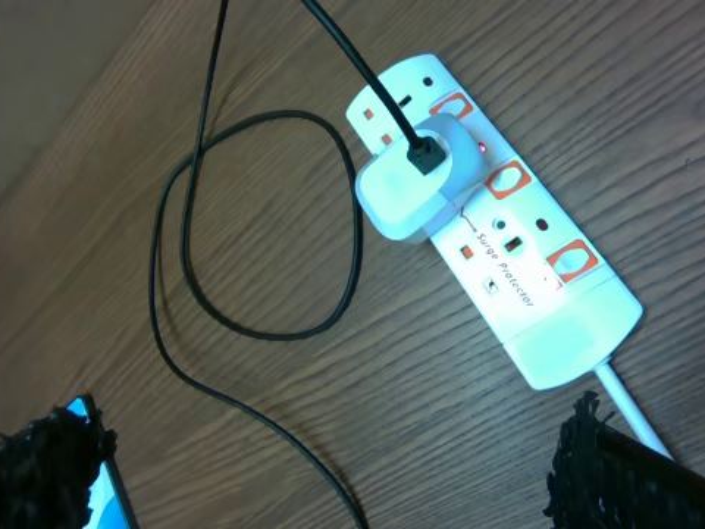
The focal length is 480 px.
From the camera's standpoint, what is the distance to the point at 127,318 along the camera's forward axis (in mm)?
434

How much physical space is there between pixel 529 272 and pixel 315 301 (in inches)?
5.93

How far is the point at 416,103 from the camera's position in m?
0.287

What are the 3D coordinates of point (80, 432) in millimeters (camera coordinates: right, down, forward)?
(-51, 31, 86)

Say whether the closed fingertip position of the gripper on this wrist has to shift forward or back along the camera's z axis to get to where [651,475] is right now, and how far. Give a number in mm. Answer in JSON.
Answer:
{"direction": "back", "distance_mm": 24}

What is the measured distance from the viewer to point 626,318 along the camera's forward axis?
0.235 metres

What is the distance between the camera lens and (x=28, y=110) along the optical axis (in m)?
0.486

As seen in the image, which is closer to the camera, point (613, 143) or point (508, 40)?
point (613, 143)

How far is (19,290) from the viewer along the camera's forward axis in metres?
0.525

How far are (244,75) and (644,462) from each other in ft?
1.274

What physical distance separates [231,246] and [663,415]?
301 millimetres

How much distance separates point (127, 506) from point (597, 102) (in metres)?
0.474

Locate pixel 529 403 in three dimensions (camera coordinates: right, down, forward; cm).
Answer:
(9.9, 7.8, 27.1)

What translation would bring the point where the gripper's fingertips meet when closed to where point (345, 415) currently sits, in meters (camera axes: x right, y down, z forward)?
(0.000, 0.067, 0.228)

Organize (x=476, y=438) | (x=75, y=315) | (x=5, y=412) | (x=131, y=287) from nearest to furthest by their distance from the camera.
(x=476, y=438) → (x=131, y=287) → (x=75, y=315) → (x=5, y=412)

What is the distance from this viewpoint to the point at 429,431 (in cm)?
29.6

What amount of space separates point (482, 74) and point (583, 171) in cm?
8.6

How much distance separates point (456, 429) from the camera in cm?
28.9

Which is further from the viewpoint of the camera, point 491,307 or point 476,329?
point 476,329

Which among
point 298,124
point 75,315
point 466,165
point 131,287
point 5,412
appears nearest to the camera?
point 466,165

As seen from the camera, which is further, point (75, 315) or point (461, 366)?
point (75, 315)

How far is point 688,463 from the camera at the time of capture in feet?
0.773

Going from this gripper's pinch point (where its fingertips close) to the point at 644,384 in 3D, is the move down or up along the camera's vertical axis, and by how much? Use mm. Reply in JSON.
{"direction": "down", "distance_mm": 26}

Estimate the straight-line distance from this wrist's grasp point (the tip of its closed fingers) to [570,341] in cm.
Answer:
18.6

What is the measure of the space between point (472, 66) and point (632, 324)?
0.176 meters

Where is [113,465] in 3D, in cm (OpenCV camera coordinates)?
(-22.0, 18.4, 42.6)

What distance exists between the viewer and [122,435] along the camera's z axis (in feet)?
1.398
